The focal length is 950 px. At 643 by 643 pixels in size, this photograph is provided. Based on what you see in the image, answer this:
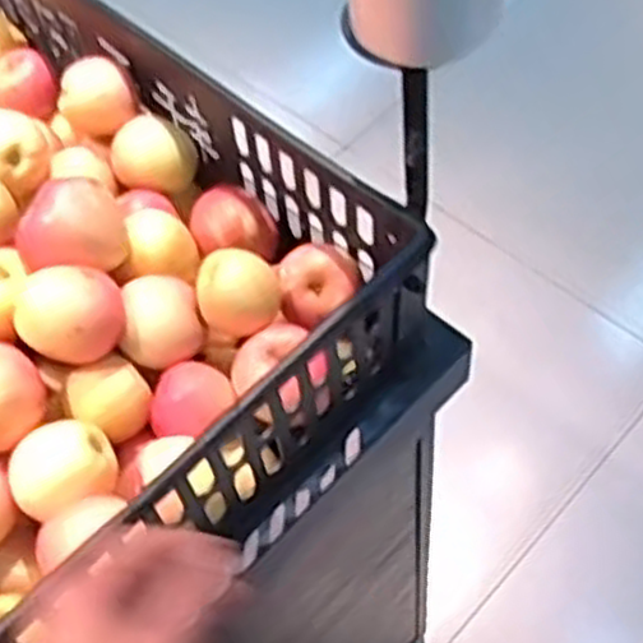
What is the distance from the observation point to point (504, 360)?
1.699m

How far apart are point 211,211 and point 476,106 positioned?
4.623 ft

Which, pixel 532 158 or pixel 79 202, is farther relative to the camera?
pixel 532 158

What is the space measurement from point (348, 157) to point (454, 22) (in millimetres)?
1339

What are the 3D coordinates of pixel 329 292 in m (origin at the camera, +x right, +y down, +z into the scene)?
(0.006, -0.020, 0.669)

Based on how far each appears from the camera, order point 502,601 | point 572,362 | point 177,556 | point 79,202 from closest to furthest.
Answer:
point 177,556
point 79,202
point 502,601
point 572,362

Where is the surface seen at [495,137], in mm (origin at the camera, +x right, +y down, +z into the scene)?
(368, -388, 2014)

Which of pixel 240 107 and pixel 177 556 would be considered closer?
pixel 177 556

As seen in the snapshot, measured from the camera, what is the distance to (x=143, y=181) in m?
0.755

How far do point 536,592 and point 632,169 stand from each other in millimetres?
939

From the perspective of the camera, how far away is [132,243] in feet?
2.242

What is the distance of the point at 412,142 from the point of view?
699mm

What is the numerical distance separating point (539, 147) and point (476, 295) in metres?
0.483

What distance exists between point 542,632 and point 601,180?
0.969 metres

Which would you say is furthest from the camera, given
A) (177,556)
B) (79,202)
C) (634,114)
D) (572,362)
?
(634,114)

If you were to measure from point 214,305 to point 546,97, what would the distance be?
1.499 m

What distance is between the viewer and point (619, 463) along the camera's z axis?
1.492 meters

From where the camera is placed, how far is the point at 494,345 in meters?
1.694

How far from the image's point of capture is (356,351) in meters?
0.629

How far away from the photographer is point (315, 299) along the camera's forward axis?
0.670 metres

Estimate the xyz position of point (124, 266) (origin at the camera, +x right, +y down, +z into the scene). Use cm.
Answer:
(-13.8, -3.9, 67.5)

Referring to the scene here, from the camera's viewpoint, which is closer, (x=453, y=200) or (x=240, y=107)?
(x=240, y=107)

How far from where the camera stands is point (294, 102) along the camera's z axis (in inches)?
81.13
